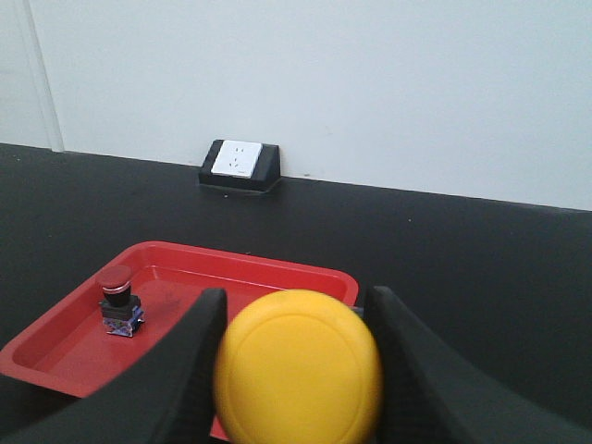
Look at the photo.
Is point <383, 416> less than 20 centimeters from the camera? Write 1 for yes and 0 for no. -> 1
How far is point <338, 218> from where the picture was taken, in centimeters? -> About 79.3 centimeters.
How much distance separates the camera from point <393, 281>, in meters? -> About 0.624 meters.
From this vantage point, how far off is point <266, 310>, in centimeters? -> About 10.9 centimeters.
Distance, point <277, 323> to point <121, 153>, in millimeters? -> About 1079 millimeters.
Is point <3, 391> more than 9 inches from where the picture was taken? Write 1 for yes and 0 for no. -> 1
